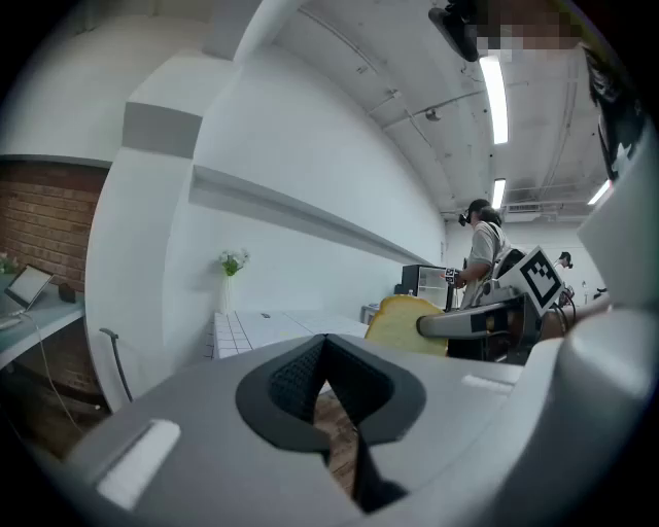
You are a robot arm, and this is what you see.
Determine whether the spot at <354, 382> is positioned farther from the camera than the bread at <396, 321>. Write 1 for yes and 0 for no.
0
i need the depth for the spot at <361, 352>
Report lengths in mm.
81
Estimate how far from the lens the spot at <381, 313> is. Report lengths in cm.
19.0
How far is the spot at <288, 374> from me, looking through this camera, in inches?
2.7
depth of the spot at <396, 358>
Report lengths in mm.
72
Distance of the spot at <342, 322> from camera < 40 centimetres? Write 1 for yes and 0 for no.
0
